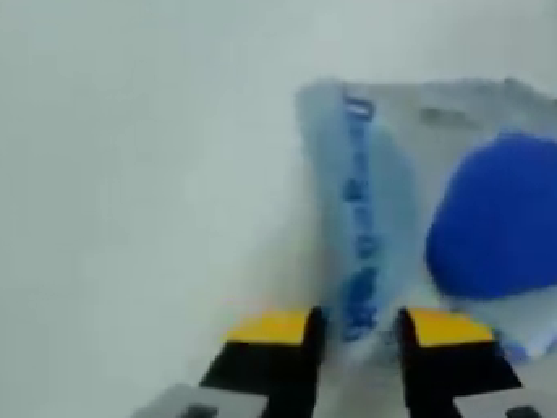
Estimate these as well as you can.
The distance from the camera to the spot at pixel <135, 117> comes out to 13.8 cm.
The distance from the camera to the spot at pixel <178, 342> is 13.2 cm.
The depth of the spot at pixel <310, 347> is 9.3 cm.
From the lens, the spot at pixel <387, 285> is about 12.2 cm away.
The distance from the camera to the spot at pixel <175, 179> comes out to 13.7 cm.
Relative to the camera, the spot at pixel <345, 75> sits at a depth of 14.3 cm.
